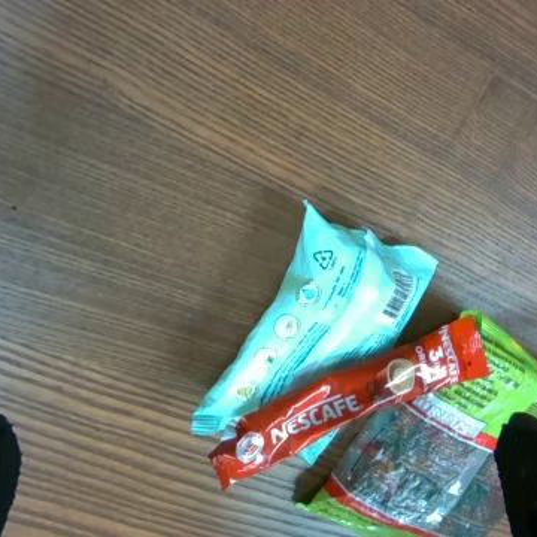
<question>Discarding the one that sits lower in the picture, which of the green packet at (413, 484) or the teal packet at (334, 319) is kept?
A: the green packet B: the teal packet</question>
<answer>B</answer>
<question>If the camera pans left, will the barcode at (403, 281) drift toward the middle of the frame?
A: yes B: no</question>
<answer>B</answer>
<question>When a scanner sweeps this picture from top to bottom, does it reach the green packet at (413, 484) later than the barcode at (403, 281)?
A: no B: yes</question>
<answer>B</answer>
